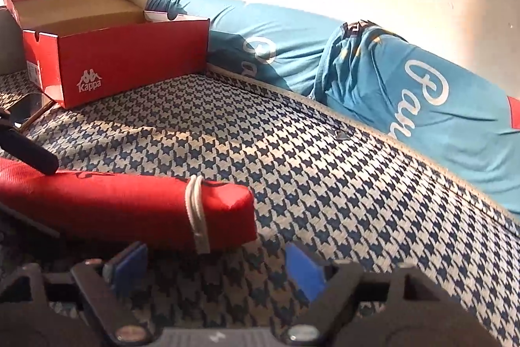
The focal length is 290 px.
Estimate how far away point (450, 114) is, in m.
0.29
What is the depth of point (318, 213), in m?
0.26
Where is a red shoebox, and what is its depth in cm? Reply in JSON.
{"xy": [91, 40], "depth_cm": 37.2}
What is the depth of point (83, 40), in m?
0.36
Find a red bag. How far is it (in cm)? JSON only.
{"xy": [174, 213], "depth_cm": 17.5}
